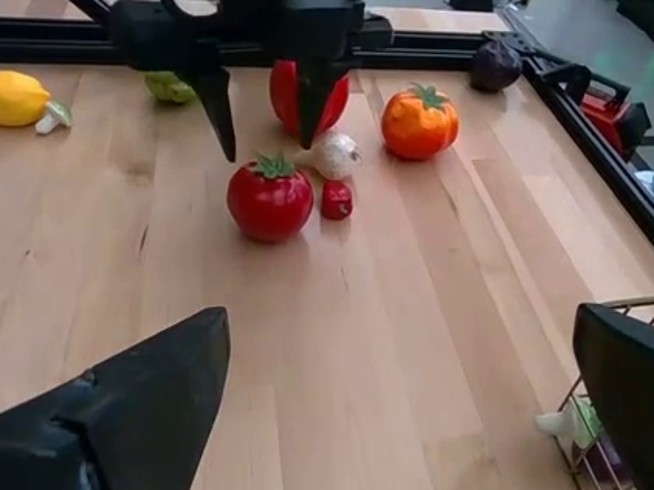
Project the fingertip-to-tomato @ (271, 194) vector onto the approach axis: how long is it? No need to be exact.
30 cm.
What's the lateral misalignment of the small red pepper relative to the jaws? No need to be exact.
2 cm to the left.
Does reaching the garlic bulb @ (333, 157) mean moving the hand left or right?
Left.
